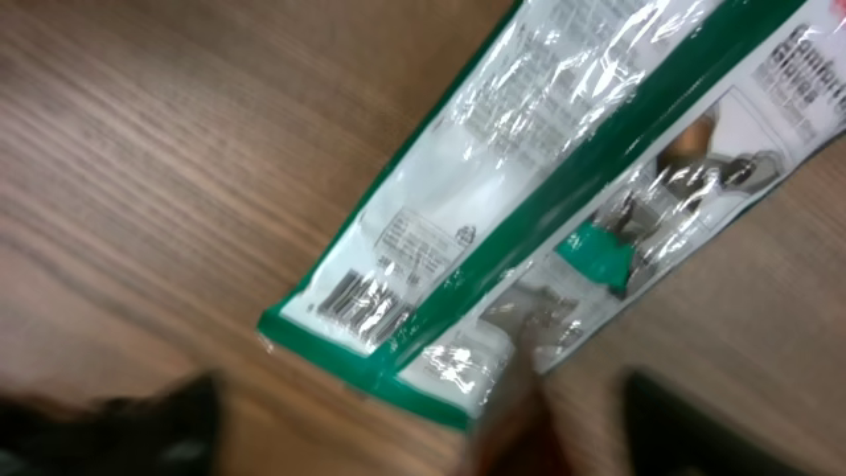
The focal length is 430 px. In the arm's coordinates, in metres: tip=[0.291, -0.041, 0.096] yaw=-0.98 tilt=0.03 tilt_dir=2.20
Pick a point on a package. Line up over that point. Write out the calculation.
Package: pixel (632, 111)
Going straight down, the gripper lands at: (427, 219)
Gap right in the picture ≈ 0.075 m
Gap up in the picture ≈ 0.046 m
Picture right, in the arm's axes = (cos(yaw), sin(yaw)) = (cos(-0.98), sin(-0.98)) = (0.557, -0.830)
Picture up, in the arm's axes = (-sin(yaw), cos(yaw)) = (0.830, 0.557)
Move = gap right * picture right + gap up * picture up = 0.075 * (0.557, -0.830) + 0.046 * (0.830, 0.557) = (0.080, -0.037) m
Target = tip + move = (0.291, -0.041) + (0.080, -0.037) = (0.371, -0.078) m
Length of the move = sqrt(0.080^2 + (-0.037)^2) = 0.088 m
Lined up before moving (within 0.02 m)? 0.088 >= 0.02, so no
